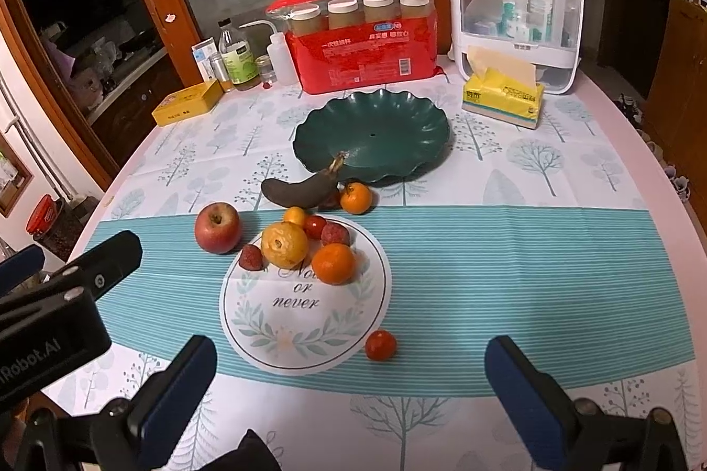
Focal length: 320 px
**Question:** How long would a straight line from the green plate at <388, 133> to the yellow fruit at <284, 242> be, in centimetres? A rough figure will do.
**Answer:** 26 centimetres

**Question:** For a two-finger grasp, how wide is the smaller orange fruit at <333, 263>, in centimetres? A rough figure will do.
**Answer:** 5 centimetres

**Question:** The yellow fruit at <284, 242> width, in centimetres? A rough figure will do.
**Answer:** 5 centimetres

